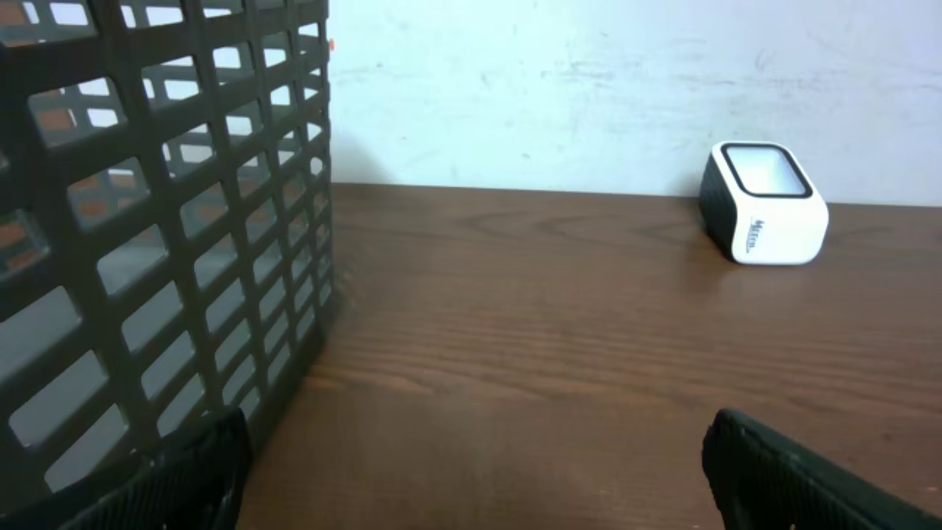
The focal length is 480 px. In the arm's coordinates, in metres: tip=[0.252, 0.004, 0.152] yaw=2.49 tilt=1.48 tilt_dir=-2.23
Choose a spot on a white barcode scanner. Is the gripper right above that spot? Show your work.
White barcode scanner: pixel (763, 208)
Spot straight below the gripper: below the picture
Offset right in the picture ≈ 0.269 m
Offset up in the picture ≈ 0.338 m
Picture right, in the arm's axes = (cos(yaw), sin(yaw)) = (cos(2.49), sin(2.49)) = (-0.795, 0.606)
Picture up, in the arm's axes = (-sin(yaw), cos(yaw)) = (-0.606, -0.795)
Move = offset right * picture right + offset up * picture up = 0.269 * (-0.795, 0.606) + 0.338 * (-0.606, -0.795) = (-0.419, -0.106) m
Goal = tip + move = (0.252, 0.004) + (-0.419, -0.106) = (-0.167, -0.102) m
Length of the move = sqrt((-0.419)^2 + (-0.106)^2) = 0.432 m
Lined up (within 0.02 m)? 0.432 >= 0.02, so no
